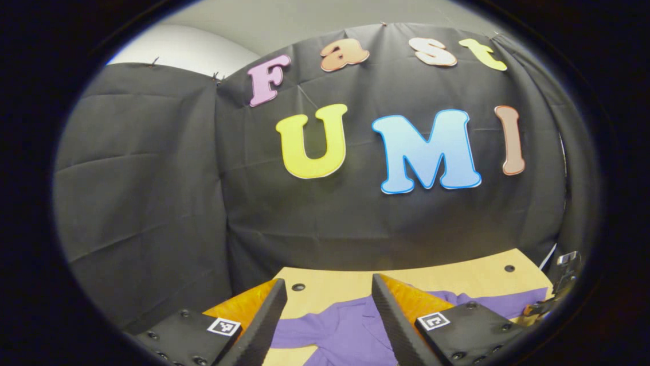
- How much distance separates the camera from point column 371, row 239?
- 27.2 inches.
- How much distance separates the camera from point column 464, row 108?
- 19.6 inches.
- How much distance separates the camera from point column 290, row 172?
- 32.2 inches.
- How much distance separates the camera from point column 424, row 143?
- 22.9 inches.
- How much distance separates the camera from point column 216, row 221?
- 39.8 inches.
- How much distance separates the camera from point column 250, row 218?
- 36.1 inches.
